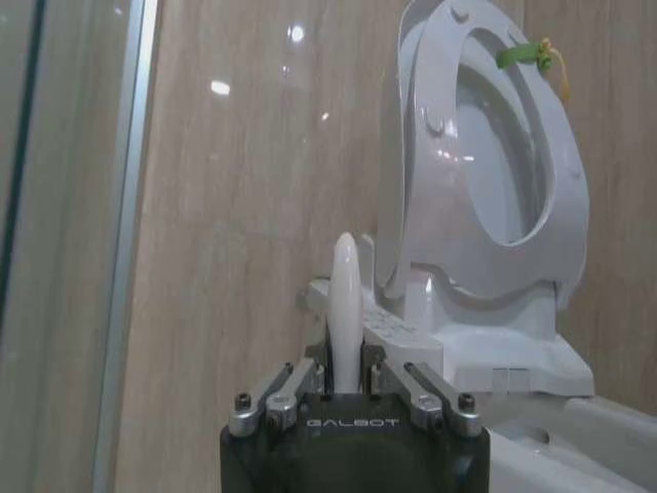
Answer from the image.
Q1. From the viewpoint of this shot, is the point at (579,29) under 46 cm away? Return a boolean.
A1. false

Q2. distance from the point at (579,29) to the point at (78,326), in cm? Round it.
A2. The estimated distance from the point at (78,326) to the point at (579,29) is 137 cm.

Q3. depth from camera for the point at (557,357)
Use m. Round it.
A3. The range from the camera to the point at (557,357) is 0.58 m.

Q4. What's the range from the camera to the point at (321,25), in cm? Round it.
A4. From the viewpoint of this photo, the point at (321,25) is 88 cm away.

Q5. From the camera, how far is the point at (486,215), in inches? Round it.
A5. The point at (486,215) lies at roughly 25 in from the camera.

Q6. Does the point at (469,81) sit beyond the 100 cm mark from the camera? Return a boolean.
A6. false

